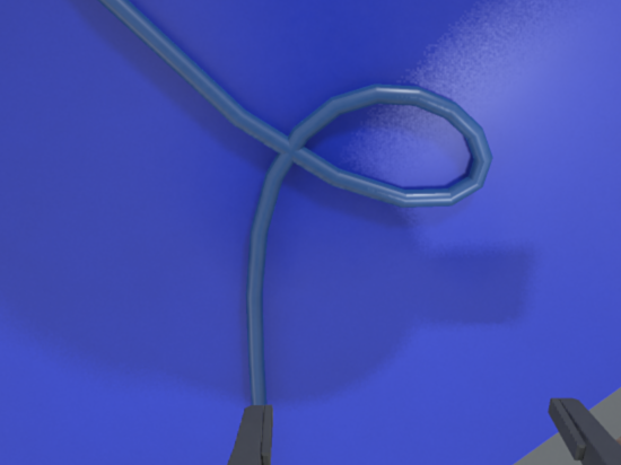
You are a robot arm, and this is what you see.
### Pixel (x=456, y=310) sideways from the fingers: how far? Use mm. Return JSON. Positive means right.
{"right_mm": 17}

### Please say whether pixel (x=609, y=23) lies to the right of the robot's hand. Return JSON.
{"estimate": true}

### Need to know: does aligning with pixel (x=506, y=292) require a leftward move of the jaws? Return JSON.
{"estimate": false}

